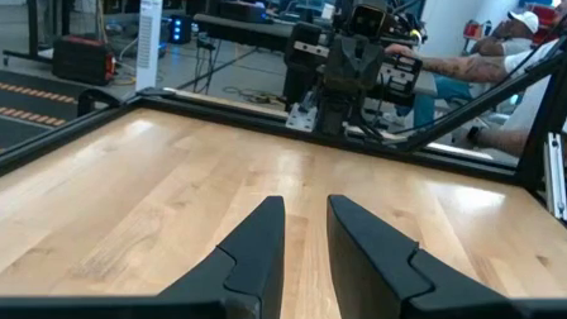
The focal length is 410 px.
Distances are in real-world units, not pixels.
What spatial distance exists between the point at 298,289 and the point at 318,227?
0.396ft

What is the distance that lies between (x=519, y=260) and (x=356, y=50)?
1.088 feet

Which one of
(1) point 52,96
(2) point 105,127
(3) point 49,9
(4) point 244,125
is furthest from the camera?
(3) point 49,9

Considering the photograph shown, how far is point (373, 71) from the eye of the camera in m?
0.554

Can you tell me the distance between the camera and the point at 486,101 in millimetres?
705

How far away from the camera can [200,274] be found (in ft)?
0.216

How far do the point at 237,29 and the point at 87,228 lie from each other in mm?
1153

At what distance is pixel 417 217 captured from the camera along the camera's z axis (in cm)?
55.7

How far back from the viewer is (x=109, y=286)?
0.337m

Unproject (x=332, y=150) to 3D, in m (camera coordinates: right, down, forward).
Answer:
(0.088, -0.018, 0.750)

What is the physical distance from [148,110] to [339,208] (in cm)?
73.3

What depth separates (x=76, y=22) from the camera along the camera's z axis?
4082 mm

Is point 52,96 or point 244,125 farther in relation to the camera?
point 52,96

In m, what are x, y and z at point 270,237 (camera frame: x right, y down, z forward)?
(-0.003, 0.015, 0.081)

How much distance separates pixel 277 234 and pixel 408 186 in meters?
0.603

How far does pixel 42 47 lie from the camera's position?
4.019m

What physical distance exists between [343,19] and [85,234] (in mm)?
448

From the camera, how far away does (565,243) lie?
566mm

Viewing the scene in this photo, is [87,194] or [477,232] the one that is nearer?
[87,194]

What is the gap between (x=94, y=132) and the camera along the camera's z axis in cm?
62.7

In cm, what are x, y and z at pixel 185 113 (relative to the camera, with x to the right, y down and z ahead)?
(-18.9, -8.9, 78.2)

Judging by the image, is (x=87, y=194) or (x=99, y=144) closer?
(x=87, y=194)

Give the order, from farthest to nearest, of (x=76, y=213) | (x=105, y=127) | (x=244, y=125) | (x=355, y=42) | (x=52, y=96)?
(x=52, y=96), (x=244, y=125), (x=105, y=127), (x=355, y=42), (x=76, y=213)
